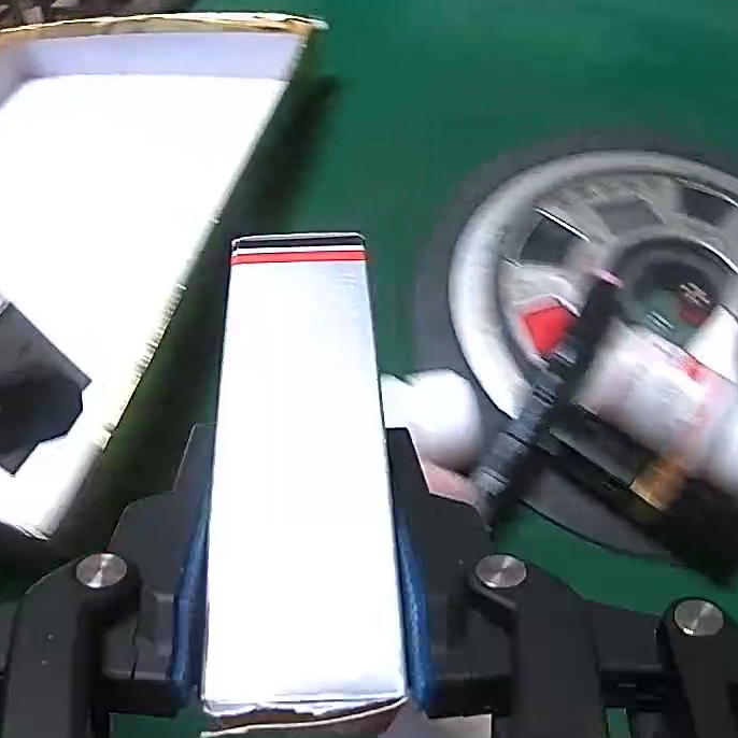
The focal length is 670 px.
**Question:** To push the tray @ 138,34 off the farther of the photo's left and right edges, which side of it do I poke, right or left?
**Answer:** left

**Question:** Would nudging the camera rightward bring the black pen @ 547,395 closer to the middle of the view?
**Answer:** yes

